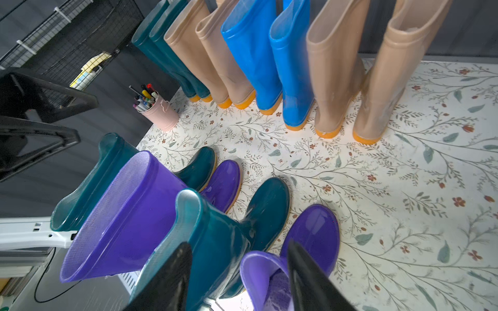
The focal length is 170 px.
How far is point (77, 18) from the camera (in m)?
0.52
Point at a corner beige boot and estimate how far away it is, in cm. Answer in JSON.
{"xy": [414, 25], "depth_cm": 18.8}
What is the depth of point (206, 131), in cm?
61.3
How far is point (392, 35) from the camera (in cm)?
19.6
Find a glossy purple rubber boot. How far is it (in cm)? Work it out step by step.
Location: (220, 192)
Edges: (212, 175), (238, 193)
Apparent size = sqrt((238 - 212)^2 + (193 - 175)^2) = 32 px
Physical size: about 8.4 cm
Depth = focal length * physical size / apparent size = 170 * 8.4 / 32 = 44.6 cm
